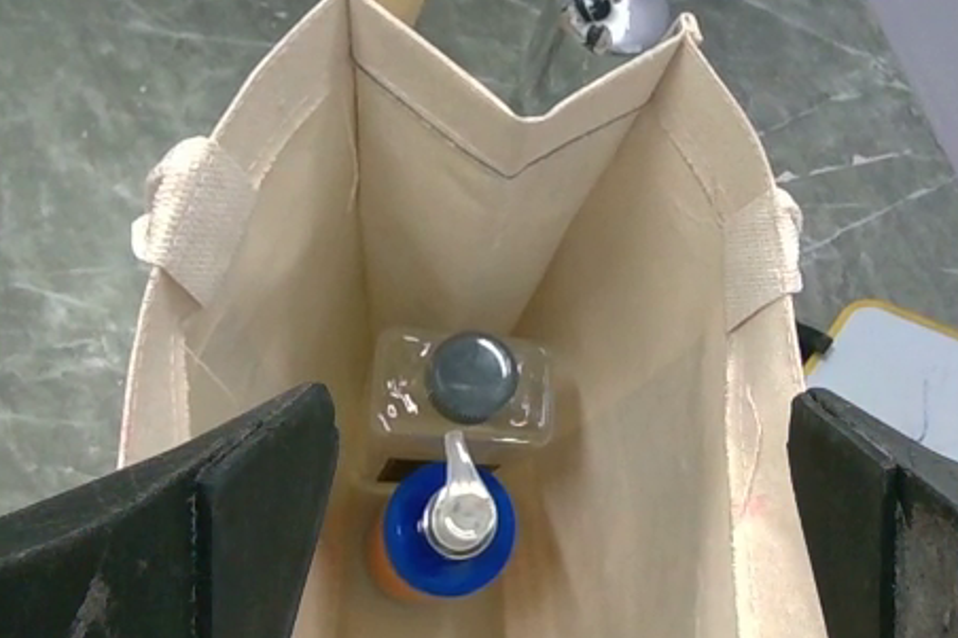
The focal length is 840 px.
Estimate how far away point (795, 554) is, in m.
0.230
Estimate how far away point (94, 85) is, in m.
0.498
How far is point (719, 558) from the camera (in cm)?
24.9
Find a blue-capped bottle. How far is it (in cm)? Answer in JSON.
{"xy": [444, 535], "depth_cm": 30.7}
